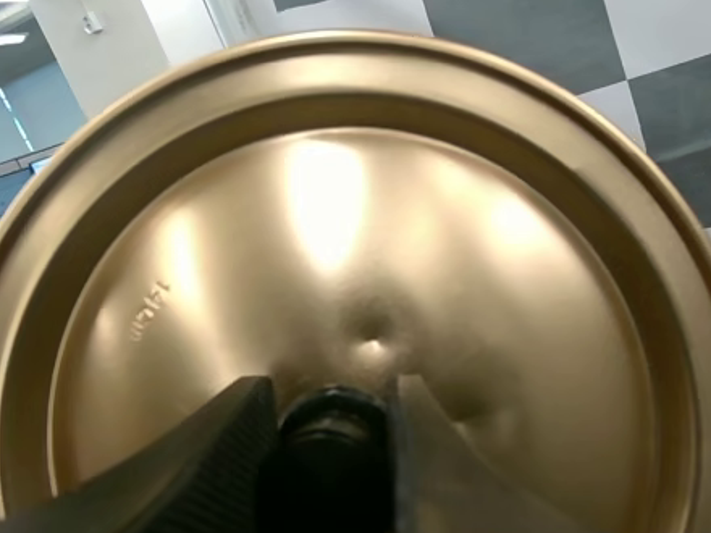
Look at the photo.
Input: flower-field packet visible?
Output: No.
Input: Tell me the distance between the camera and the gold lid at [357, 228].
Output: Approx. 146 mm.
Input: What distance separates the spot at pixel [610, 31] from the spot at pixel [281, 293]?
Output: Approx. 526 mm.
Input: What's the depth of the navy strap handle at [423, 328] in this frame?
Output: Not in view.
